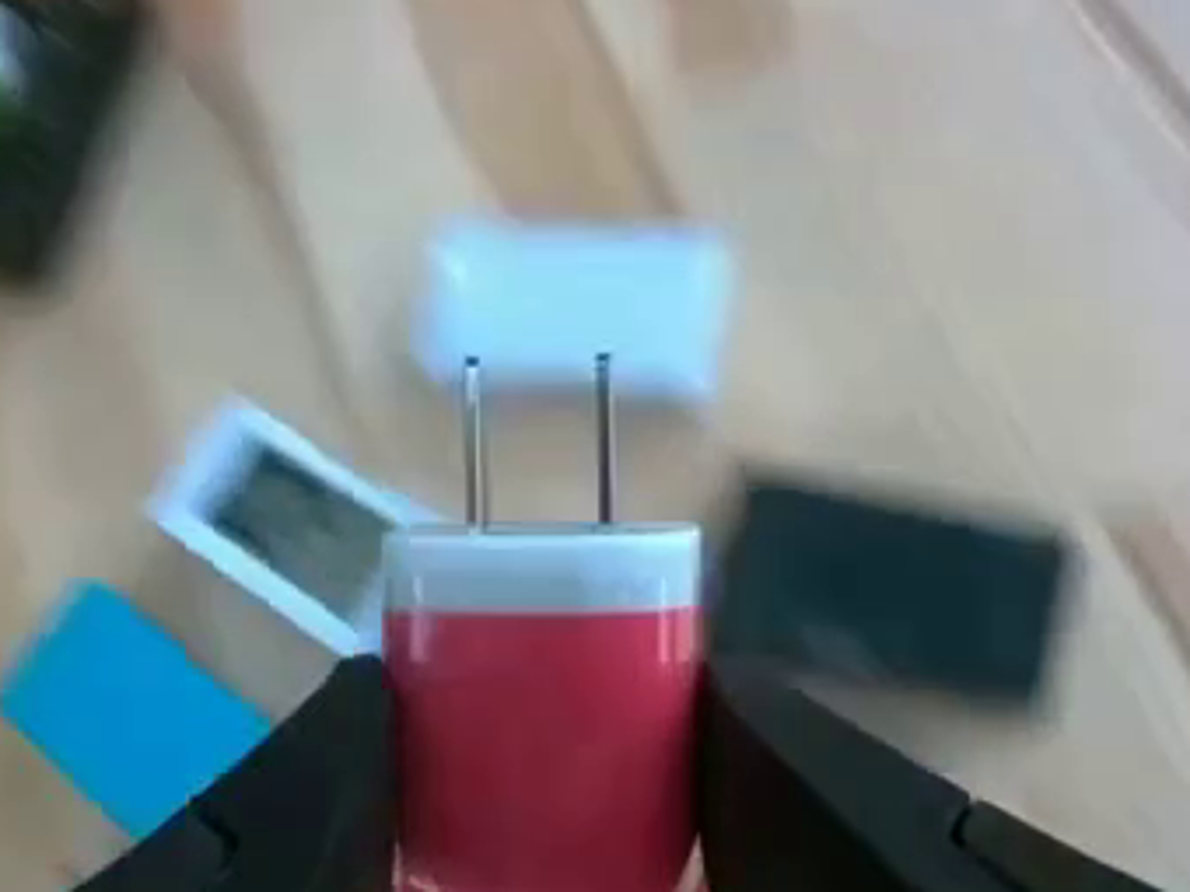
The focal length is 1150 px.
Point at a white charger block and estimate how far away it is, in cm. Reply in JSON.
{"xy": [547, 292], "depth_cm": 24.6}
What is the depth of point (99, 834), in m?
0.248
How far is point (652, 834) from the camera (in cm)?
9.9
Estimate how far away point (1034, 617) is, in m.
0.200
